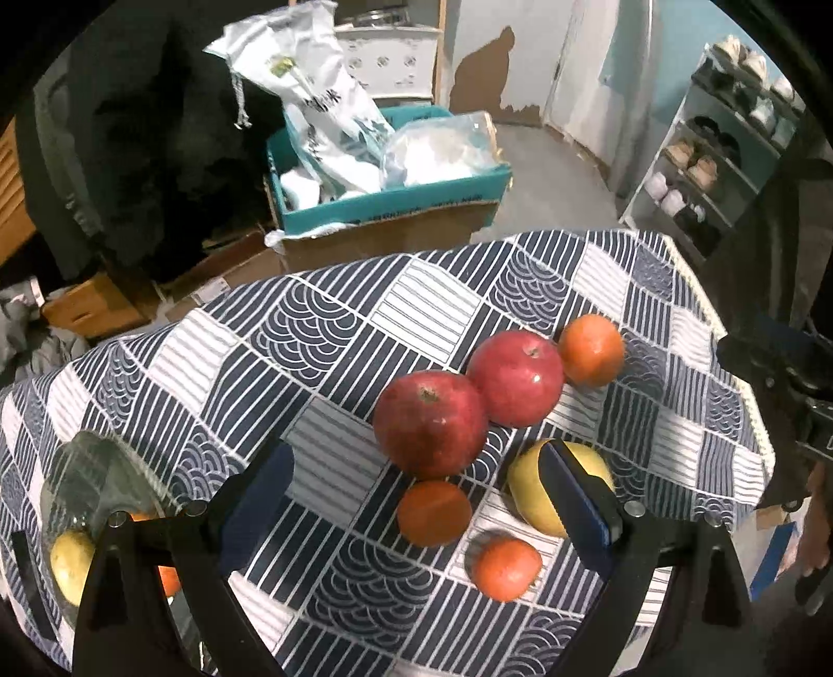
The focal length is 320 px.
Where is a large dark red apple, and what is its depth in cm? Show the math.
Position in the image: (429, 417)
Opposite edges: (377, 438), (484, 409)
Span in pixels = √((484 − 377)² + (438 − 409)²) = 111 px
True span ≈ 6.6 cm
Distance = focal length × true span ÷ span in pixels = 320 × 6.6 ÷ 111 = 19.0 cm
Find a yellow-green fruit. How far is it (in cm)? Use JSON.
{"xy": [530, 497], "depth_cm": 17.7}
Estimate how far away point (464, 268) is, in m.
0.277
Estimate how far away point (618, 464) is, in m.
0.227
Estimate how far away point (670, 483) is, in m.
0.215
